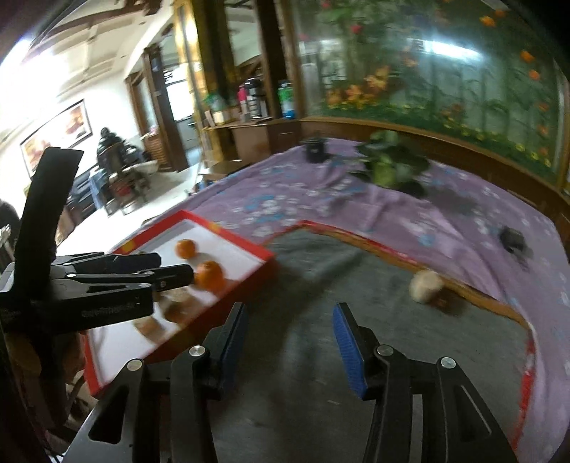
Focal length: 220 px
What distance is the grey mat at x=321, y=270 from the camera at?
25.7 cm.
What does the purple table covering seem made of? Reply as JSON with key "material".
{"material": "fabric"}
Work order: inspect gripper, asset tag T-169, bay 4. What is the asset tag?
The asset tag is T-169.
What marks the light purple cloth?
Small scattered blotches
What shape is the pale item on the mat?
It is roughly round.
